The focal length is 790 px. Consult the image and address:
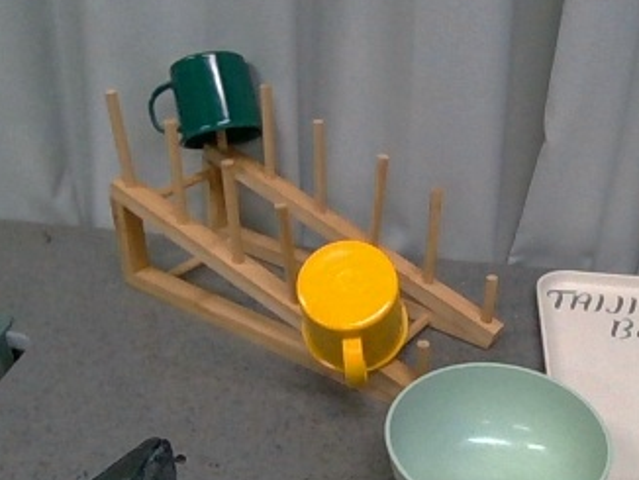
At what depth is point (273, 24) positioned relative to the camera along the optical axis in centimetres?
70.6

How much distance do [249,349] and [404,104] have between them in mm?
257

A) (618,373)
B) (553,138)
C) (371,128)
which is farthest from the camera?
(371,128)

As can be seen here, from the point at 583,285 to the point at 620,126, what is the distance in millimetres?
150

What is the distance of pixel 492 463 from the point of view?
0.50 meters

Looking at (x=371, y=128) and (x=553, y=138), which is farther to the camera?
(x=371, y=128)

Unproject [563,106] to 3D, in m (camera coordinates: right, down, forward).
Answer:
(0.206, -0.113, 0.655)

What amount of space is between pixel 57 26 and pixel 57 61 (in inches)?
1.32

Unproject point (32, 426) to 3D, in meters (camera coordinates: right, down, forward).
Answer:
(-0.199, 0.131, 0.563)

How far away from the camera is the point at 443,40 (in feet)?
2.17

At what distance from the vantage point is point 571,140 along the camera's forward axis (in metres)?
0.67

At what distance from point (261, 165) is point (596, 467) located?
0.42 meters

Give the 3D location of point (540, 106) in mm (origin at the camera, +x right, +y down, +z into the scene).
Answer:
(196, -118, 691)

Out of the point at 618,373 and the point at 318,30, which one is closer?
the point at 618,373

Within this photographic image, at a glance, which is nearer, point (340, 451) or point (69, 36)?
point (340, 451)

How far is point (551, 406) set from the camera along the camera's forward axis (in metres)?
0.49

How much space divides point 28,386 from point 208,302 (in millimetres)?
153

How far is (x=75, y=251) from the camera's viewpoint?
791mm

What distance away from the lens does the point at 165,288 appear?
69.7 cm

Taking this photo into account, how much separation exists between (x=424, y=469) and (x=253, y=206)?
36.4 centimetres

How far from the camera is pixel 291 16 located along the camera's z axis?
69.9cm

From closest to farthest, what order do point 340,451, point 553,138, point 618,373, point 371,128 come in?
point 340,451 → point 618,373 → point 553,138 → point 371,128

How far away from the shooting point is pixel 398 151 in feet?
2.38
